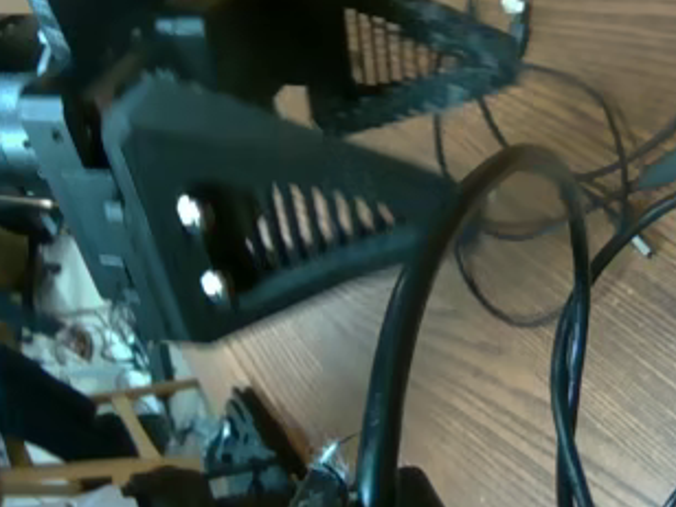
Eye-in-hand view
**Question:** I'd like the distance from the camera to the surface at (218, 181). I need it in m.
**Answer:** 0.153 meters

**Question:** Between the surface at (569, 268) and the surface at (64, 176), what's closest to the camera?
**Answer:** the surface at (64, 176)

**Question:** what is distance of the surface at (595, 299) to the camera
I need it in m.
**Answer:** 0.413 meters

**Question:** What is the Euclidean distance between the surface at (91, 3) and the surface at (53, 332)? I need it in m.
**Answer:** 3.598 meters

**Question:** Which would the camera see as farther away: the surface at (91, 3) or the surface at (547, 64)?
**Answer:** the surface at (547, 64)

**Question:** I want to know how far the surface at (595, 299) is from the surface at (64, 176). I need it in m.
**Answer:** 0.329 meters

